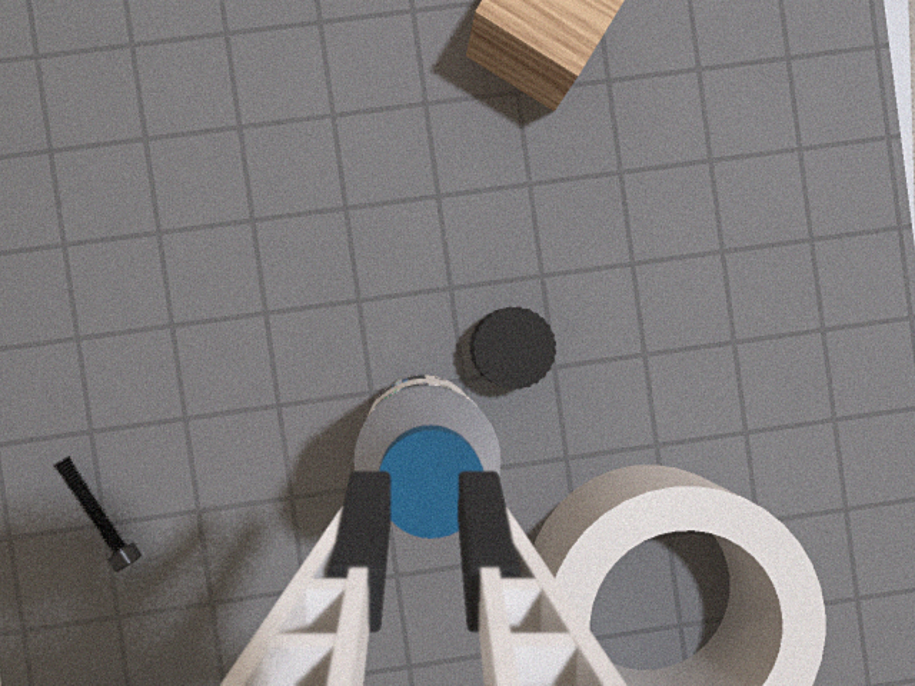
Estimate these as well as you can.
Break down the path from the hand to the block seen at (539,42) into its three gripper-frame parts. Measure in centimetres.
4.4cm to the right, 9.9cm up, 18.5cm forward
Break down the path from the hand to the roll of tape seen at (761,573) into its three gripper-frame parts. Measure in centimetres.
13.4cm to the right, 10.5cm down, 14.3cm forward
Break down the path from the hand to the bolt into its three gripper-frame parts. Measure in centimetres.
14.0cm to the left, 9.3cm down, 17.1cm forward
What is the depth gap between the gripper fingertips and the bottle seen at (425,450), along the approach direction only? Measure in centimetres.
7.0cm
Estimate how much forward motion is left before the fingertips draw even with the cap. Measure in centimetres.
18.0cm
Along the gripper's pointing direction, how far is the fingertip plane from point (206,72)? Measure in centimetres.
22.7cm
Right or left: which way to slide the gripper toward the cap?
right
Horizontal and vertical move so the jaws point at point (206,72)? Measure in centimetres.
9.6cm to the left, 9.2cm up
